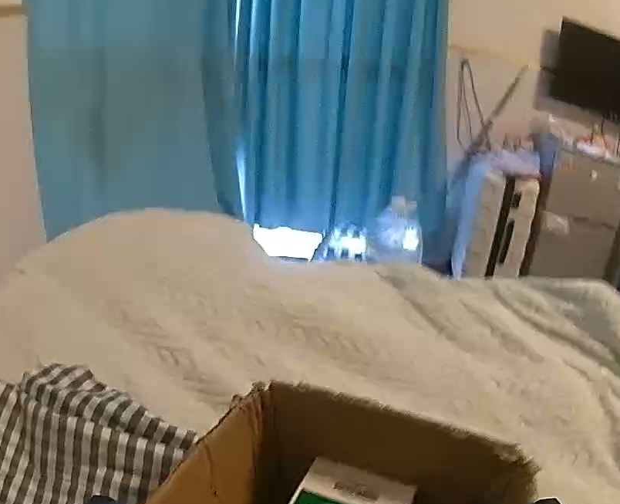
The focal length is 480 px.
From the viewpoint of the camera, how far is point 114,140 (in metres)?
1.17

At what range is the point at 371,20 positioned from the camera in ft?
6.64

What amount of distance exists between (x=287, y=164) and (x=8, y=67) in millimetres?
1720

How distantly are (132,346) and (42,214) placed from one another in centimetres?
45.7

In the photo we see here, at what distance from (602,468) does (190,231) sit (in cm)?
71.5

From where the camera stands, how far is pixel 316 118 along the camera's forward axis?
88.59 inches

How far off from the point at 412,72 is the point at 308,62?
1.564ft

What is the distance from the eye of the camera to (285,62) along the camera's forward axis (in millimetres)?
2167

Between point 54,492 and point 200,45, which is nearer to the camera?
point 54,492

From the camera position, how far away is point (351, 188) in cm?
235.9

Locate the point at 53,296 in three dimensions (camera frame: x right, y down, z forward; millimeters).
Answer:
(-363, 46, 604)

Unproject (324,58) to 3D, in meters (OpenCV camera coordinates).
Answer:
(0.059, -0.929, 2.131)

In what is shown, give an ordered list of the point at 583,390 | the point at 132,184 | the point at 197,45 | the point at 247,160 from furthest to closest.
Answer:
1. the point at 247,160
2. the point at 197,45
3. the point at 132,184
4. the point at 583,390

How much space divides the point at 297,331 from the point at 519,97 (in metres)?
1.92

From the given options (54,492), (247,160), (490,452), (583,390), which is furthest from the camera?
(247,160)

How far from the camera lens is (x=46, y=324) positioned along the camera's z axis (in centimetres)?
54.5

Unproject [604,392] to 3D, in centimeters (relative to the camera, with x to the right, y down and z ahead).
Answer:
(40.6, 17.2, 54.2)

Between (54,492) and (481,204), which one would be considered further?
(481,204)

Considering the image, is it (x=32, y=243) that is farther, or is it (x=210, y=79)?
(x=210, y=79)

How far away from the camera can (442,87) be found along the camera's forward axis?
2.04 meters

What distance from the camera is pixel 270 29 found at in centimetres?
211.6

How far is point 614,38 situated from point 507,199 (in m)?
1.06

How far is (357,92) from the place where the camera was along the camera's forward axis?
217.2 centimetres
